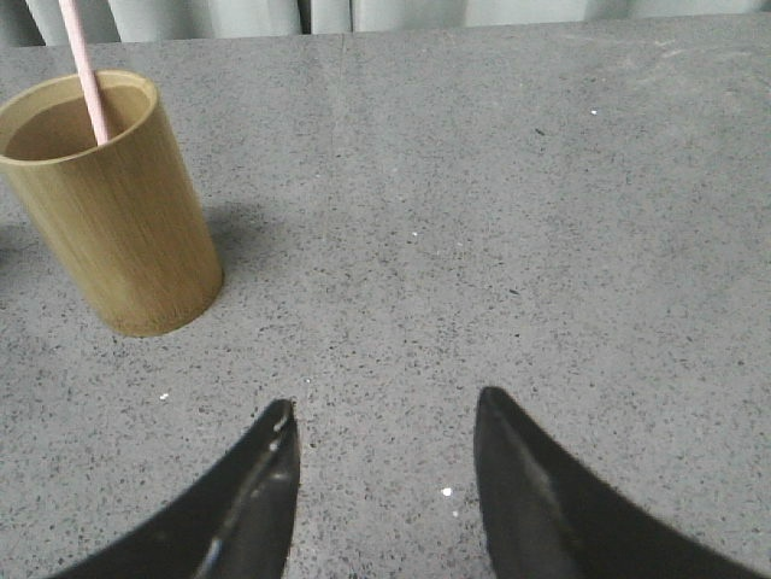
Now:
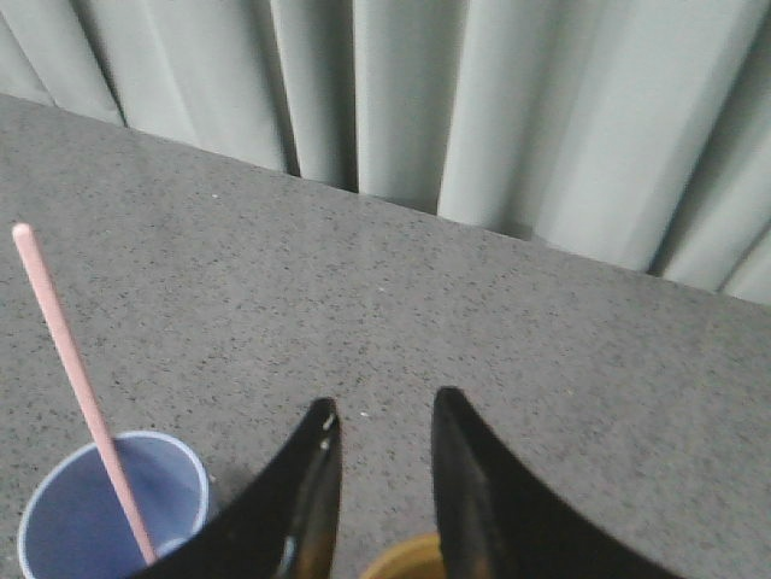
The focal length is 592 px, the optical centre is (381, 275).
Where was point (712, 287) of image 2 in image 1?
[345, 30]
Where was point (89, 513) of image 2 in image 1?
out of view
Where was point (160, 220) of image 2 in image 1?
out of view
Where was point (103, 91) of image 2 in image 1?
out of view
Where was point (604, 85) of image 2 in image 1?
out of view
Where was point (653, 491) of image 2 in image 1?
[306, 140]
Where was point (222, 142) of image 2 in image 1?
out of view
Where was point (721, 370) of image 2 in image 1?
[351, 69]
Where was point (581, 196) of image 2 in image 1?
out of view
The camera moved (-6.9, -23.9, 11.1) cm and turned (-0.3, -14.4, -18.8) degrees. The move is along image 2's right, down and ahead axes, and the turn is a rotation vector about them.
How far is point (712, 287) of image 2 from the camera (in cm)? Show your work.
In image 1: (345, 30)
Lens distortion: small
Without the rotation = (345, 30) rotated by (0.3, 14.4, 18.8) degrees = (578, 44)
Parallax in y = 44 − 287 = -243 px
Pixels from centre = 44 − 275 = -231 px
Depth = (focal length × move down − pixels from centre × move ahead) ÷ parallax = (592 × (-23.9) − (-231) × 11.1) ÷ (-243) = (-14148.8 − (-2564.1)) ÷ (-243) = -11584.7 ÷ (-243) = 47.7 cm
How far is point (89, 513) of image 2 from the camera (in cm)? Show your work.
In image 1: out of view, so can't triangulate
Depth ≈ 28.2 cm
